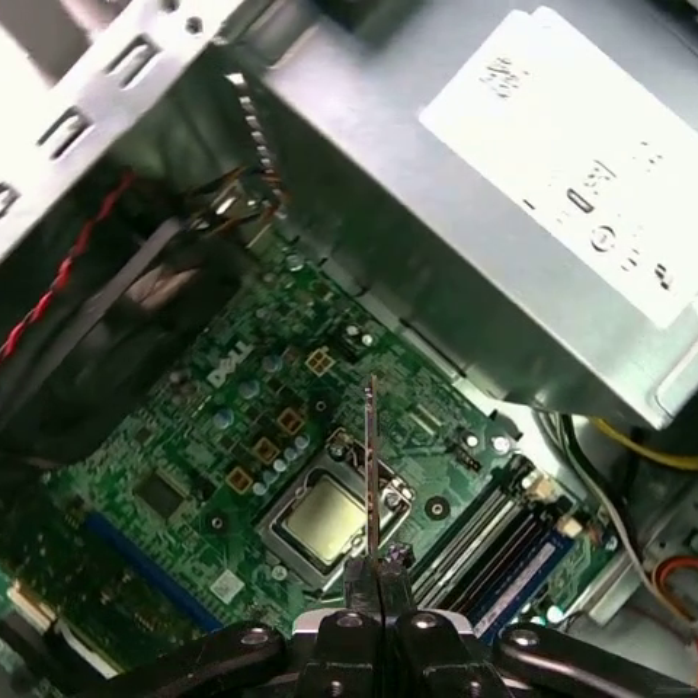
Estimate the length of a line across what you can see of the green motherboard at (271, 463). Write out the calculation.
Real size ≈ 18.4 cm
Endpoints: (77, 635), (409, 343)
Size in pixels = √((409 − 77)² + (635 − 343)²) = 442 px
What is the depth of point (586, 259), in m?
0.139
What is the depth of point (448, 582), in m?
0.274
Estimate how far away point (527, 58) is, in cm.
14.0
